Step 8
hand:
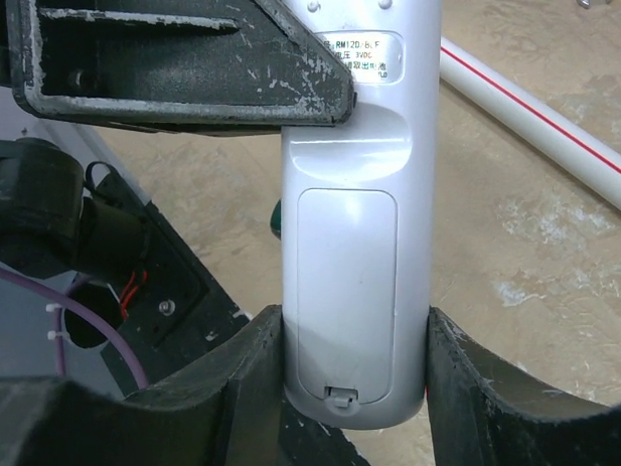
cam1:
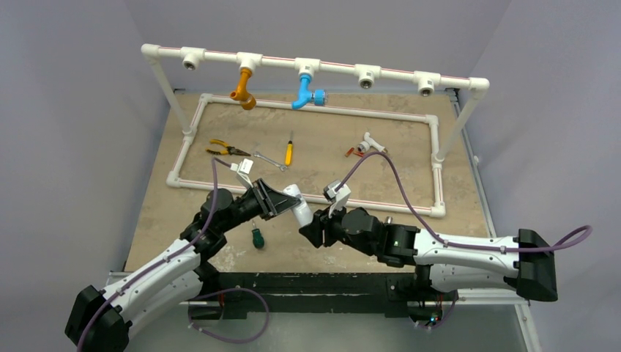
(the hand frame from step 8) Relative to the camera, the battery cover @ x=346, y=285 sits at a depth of 0.118 meters.
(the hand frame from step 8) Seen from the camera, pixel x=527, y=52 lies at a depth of 0.306 meters.
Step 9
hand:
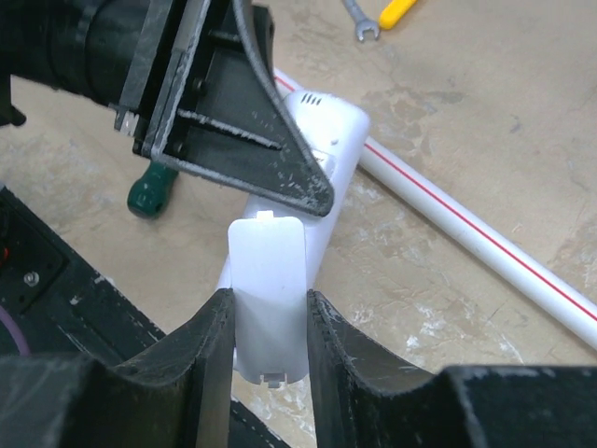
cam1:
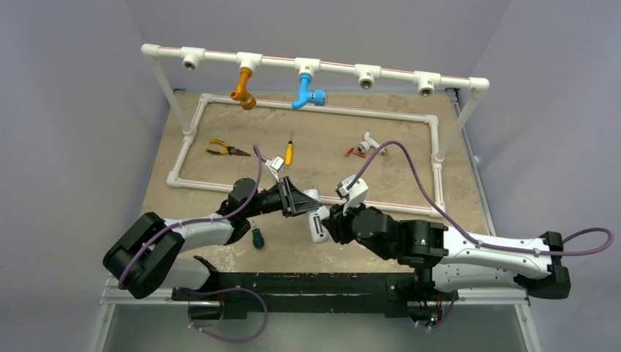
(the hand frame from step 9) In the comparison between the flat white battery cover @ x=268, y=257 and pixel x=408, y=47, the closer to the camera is the flat white battery cover @ x=268, y=257.
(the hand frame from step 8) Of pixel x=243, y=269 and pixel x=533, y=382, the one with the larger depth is pixel x=243, y=269.
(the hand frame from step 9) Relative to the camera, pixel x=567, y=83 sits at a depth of 0.372 meters.
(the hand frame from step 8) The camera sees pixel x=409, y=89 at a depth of 0.110 meters.
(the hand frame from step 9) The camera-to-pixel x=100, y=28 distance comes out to 0.188 meters.
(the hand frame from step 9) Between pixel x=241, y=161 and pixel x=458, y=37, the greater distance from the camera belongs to pixel x=458, y=37.
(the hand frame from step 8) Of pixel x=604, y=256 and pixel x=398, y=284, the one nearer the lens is pixel x=398, y=284.
